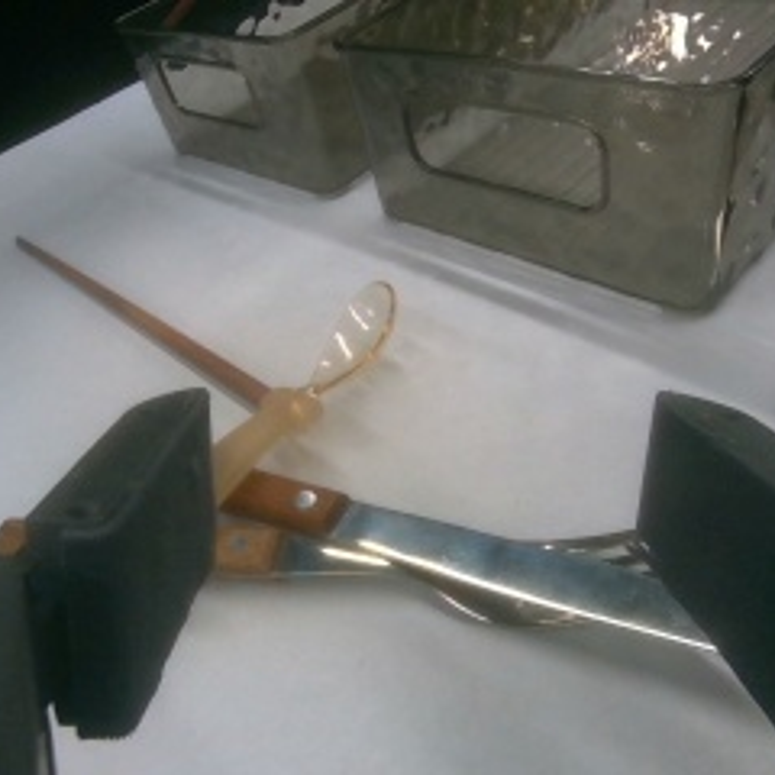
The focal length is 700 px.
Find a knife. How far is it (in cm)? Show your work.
Pixel: (573, 586)
Endpoints: (465, 587), (479, 534)
Span in the image = √((479 − 465)² + (587 − 534)²) = 55 px
Real span ≈ 1.3 cm
Depth = focal length × real span / span in the image = 700 × 1.3 / 55 = 16.5 cm
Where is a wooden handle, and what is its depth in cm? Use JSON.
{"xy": [301, 508], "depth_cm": 19.2}
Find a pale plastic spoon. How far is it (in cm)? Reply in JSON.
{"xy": [285, 414], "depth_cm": 20.9}
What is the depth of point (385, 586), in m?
0.185
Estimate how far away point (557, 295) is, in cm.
25.0
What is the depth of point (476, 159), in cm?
25.7
